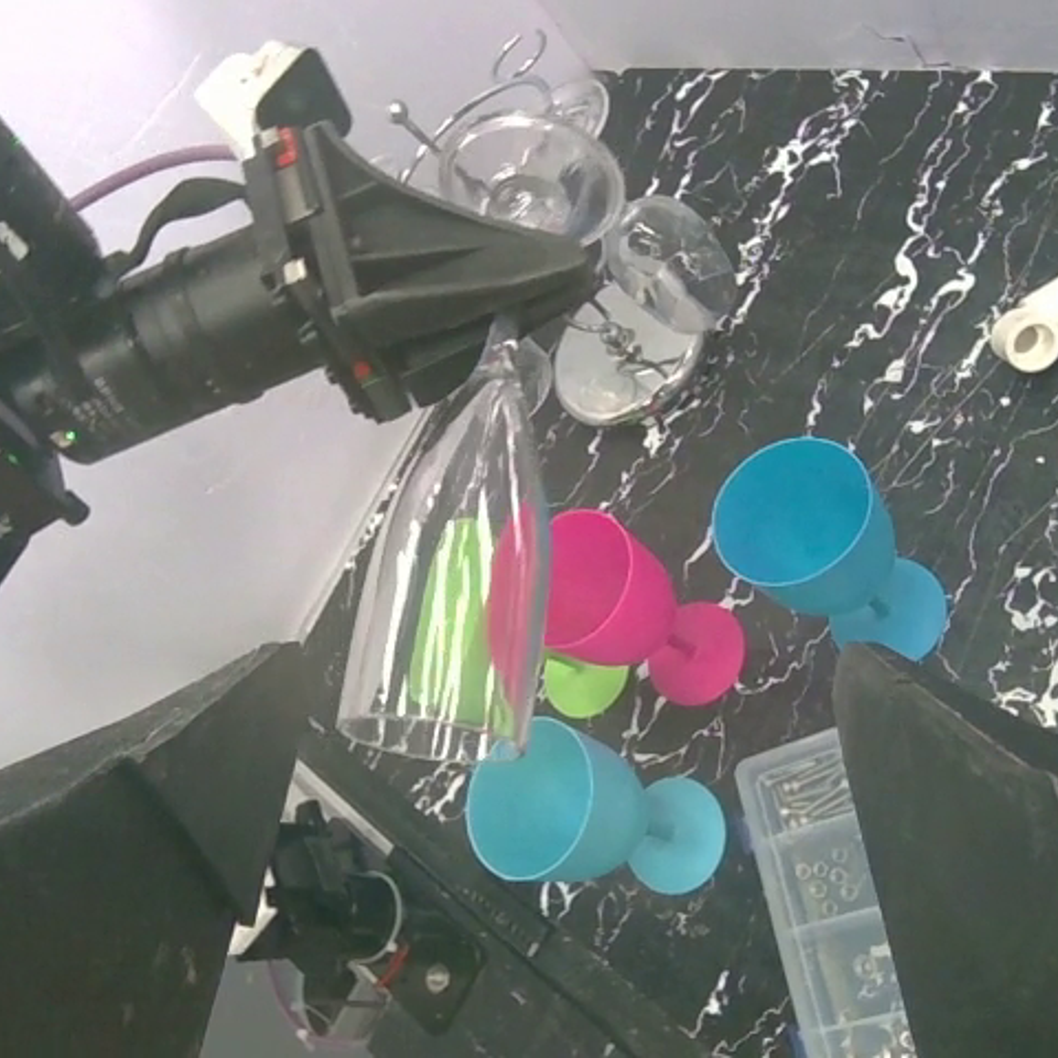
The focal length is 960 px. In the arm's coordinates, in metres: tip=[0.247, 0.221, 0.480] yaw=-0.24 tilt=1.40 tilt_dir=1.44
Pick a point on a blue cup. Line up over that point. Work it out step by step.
Blue cup: pixel (803, 534)
Where the gripper would land: (1054, 927)
Error right in the picture ≈ -0.071 m
Error up in the picture ≈ 0.208 m
Picture right, in the arm's axes = (cos(yaw), sin(yaw)) = (cos(-0.24), sin(-0.24)) = (0.971, -0.238)
Picture up, in the arm's axes = (-sin(yaw), cos(yaw)) = (0.238, 0.971)
Move = error right × picture right + error up × picture up = -0.071 × (0.971, -0.238) + 0.208 × (0.238, 0.971) = (-0.019, 0.219) m
Goal = tip + move = (0.247, 0.221) + (-0.019, 0.219) = (0.228, 0.440) m
Length of the move = √((-0.019)² + 0.219²) = 0.220 m
Lined up to begin with (within 0.02 m)? 0.220 ≥ 0.02, so no
